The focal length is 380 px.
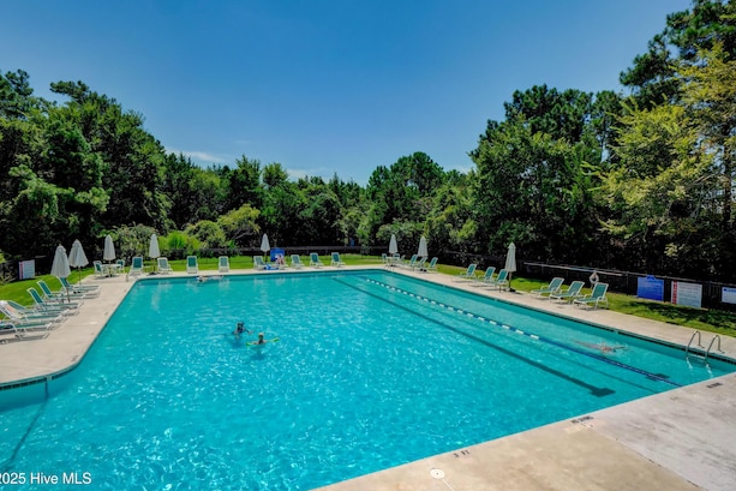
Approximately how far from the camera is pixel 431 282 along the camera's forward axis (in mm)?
18205

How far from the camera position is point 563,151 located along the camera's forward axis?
61.9 ft

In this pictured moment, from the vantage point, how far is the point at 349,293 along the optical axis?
55.5ft

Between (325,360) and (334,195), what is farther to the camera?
(334,195)

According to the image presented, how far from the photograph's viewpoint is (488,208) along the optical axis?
2046 centimetres

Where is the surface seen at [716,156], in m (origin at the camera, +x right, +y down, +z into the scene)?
(11.41, -2.92, 12.49)

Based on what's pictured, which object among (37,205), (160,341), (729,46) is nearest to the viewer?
(160,341)

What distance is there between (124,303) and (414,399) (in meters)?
12.1

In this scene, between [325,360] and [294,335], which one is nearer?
[325,360]

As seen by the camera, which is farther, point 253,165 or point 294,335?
point 253,165

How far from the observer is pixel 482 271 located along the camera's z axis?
67.3 feet

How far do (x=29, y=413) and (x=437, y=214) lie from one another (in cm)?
2264

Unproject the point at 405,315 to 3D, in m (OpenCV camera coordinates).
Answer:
(1.29, 2.43, 13.25)

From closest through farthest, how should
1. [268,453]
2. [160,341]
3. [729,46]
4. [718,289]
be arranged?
[268,453]
[160,341]
[718,289]
[729,46]

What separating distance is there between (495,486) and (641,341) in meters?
8.16

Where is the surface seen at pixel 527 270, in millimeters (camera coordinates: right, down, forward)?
(8057, 1270, 19202)

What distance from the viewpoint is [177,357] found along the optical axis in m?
8.83

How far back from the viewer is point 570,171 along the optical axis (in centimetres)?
1873

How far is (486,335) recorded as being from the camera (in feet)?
35.9

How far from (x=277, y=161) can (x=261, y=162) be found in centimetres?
255

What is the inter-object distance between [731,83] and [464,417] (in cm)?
1358

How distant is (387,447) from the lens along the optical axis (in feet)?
18.0

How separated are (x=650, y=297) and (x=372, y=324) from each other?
385 inches
